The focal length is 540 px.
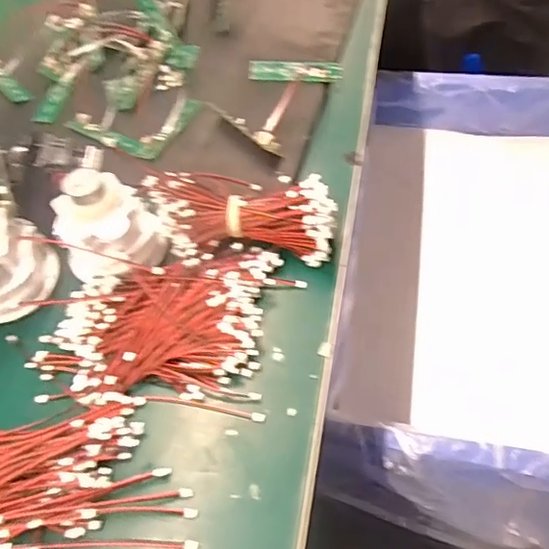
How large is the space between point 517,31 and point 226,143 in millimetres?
562

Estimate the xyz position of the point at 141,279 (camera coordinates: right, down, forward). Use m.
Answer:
(-0.091, 0.003, 0.371)

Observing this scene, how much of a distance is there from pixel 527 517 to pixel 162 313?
0.380 metres

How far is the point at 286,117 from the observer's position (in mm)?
455

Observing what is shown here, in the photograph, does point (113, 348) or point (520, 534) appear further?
point (520, 534)

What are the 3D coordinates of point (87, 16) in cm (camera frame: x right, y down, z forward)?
(-18.7, -25.7, 53.9)

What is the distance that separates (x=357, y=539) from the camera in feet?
3.043

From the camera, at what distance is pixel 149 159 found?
1.488ft

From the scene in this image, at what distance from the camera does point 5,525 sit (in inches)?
11.97

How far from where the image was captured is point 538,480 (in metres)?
0.460

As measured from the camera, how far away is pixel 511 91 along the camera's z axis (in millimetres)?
724

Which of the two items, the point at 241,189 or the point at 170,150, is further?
the point at 170,150

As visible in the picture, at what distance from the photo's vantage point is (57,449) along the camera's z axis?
1.049 feet

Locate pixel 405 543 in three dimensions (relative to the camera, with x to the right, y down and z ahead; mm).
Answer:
(224, 462, 930)

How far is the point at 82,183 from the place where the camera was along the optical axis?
35.1cm

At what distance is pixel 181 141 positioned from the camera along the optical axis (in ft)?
1.527

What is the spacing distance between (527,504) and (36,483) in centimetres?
41.2

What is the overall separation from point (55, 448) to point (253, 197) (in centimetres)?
21.0

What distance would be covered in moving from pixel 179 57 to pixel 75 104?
0.367 ft

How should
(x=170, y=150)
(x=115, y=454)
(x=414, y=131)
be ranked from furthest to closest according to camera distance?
(x=414, y=131)
(x=170, y=150)
(x=115, y=454)

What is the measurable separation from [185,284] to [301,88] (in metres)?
0.205

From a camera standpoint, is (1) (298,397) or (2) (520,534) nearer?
(1) (298,397)

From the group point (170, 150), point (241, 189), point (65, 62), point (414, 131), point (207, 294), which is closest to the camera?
point (207, 294)
